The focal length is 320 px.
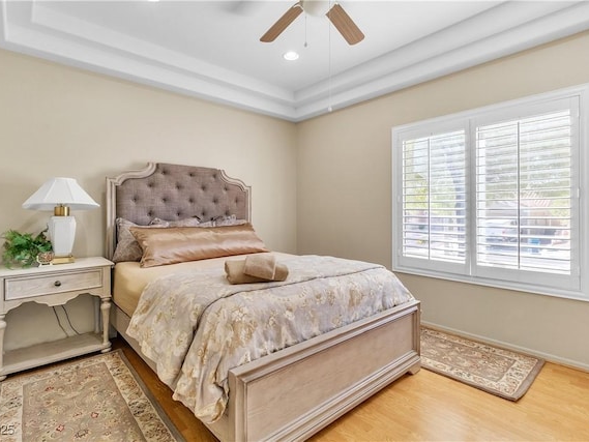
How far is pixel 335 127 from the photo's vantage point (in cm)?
401

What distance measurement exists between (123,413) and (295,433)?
3.36 ft

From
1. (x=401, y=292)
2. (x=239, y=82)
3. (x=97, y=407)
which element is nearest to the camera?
(x=97, y=407)

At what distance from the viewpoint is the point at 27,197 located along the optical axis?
2550mm

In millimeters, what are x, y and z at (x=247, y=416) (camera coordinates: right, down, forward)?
(-201, 840, 1378)

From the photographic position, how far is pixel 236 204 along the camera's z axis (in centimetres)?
375

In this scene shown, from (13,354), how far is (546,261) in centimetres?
408

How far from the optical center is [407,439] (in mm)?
1665

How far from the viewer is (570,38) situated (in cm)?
240

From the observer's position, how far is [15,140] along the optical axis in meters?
2.48

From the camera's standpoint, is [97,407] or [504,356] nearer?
[97,407]

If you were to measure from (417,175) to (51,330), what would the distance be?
359 cm

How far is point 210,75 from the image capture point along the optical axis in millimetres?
3354

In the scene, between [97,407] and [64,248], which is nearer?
[97,407]

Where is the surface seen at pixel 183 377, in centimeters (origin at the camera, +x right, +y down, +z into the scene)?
(-50, 71, 144)

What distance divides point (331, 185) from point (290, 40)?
1735 millimetres

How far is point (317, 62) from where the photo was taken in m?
3.37

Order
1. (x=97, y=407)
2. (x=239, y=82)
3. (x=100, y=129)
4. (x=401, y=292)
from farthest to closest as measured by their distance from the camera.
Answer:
(x=239, y=82) → (x=100, y=129) → (x=401, y=292) → (x=97, y=407)

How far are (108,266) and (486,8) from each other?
11.8 feet

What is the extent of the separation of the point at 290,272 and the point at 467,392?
1382 mm

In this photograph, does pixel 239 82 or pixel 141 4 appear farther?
pixel 239 82

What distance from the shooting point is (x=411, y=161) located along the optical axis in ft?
10.8

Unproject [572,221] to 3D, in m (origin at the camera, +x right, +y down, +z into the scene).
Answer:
(2.01, 0.00, 2.38)
